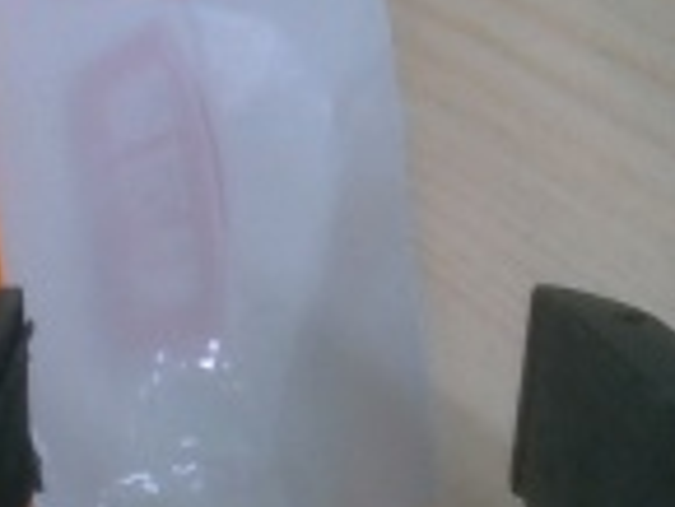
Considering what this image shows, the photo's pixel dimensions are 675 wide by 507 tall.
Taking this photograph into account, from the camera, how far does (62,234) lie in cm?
14.6

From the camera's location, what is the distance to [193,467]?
14.5 cm

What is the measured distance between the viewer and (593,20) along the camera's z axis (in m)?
0.161

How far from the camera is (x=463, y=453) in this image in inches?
5.71

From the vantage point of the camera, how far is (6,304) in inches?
3.63

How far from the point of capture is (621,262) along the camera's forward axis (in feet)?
0.495

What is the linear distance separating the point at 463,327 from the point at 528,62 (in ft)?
0.138

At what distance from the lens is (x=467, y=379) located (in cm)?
14.8

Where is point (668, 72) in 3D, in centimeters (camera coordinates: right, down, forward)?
(4.7, -2.6, 15.8)

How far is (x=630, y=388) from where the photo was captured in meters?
0.084

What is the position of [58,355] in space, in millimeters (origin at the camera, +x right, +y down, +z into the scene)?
(-41, 15, 143)

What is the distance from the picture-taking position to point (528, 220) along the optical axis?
15.4 cm

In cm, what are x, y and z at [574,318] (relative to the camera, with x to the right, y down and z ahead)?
(2.0, 0.6, 9.3)
